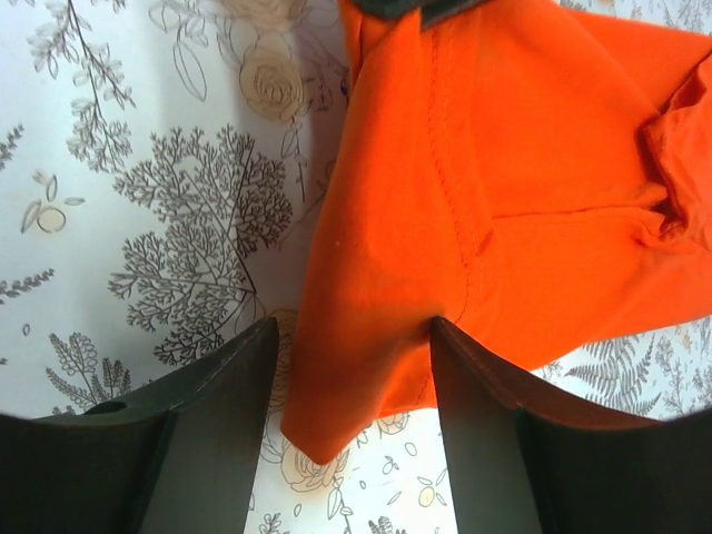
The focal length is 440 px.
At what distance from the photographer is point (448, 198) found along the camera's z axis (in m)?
0.168

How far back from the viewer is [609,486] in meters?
0.050

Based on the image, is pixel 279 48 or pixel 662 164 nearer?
pixel 279 48

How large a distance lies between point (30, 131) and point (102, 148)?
0.062 ft

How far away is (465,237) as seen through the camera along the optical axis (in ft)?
0.572

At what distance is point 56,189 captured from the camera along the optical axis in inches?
5.22

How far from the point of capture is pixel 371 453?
0.615 feet

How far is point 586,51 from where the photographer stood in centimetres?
23.5

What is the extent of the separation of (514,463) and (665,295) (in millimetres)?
280

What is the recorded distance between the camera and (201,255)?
0.154 m

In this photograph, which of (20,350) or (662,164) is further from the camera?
(662,164)

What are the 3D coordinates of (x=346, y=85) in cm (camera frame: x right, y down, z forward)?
(-0.4, -7.9, 18.4)

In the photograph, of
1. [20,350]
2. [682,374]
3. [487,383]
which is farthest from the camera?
[682,374]

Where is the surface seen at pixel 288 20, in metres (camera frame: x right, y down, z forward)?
(-0.027, -0.099, 0.172)

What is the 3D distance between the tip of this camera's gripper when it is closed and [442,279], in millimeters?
38

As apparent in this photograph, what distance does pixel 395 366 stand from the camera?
0.158m

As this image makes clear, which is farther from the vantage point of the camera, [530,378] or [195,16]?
[195,16]

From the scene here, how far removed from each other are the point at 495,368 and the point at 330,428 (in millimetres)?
77

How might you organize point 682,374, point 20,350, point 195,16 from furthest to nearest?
point 682,374
point 195,16
point 20,350

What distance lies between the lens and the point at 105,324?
13.9 centimetres

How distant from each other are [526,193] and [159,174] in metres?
0.173

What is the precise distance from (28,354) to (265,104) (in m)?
0.115

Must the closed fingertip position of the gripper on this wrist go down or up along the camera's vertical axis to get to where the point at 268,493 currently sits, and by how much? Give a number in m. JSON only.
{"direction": "down", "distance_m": 0.065}

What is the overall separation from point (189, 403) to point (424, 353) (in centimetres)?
10.7

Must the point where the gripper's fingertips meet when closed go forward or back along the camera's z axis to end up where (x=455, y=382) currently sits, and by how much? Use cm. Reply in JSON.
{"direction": "back", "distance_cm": 3.8}

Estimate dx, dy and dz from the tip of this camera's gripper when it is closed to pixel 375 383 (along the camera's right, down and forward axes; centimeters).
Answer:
(0.8, 2.0, 0.3)

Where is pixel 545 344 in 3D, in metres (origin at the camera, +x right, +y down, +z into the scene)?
(0.099, 0.038, 0.228)
